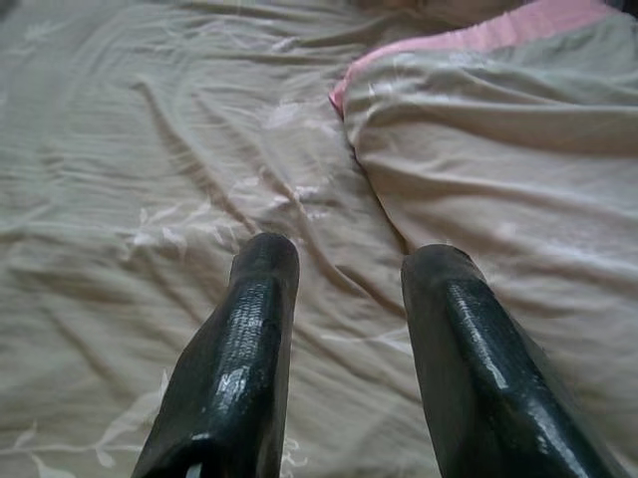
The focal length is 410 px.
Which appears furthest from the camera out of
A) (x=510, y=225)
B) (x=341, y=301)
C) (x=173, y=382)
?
(x=341, y=301)

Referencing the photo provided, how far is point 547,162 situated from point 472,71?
0.444 ft

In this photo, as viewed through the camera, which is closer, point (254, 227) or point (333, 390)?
point (333, 390)

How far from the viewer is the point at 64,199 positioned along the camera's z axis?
442 mm

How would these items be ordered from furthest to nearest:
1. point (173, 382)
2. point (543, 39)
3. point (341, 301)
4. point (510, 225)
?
point (543, 39), point (341, 301), point (510, 225), point (173, 382)

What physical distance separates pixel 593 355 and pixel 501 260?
86 mm

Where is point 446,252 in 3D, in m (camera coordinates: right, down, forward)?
(0.029, 0.003, 0.094)

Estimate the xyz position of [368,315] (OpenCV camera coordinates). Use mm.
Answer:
(43, 76, 392)

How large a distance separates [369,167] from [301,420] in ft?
0.839

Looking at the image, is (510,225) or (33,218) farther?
(33,218)

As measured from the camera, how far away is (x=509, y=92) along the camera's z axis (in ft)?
1.324

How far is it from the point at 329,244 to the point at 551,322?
0.219 meters

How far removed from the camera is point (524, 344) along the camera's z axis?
62 millimetres

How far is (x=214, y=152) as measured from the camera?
1.601ft

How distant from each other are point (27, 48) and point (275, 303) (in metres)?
0.729

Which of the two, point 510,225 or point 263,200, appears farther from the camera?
point 263,200

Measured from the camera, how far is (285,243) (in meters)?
0.100

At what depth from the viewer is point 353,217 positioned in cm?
45.0

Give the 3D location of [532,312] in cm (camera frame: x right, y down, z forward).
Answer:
(14.9, 5.3, 28.4)

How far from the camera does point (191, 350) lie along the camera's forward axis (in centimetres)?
6.3

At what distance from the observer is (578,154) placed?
362mm

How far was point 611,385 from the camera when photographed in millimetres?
255

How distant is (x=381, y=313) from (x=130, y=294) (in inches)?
9.70
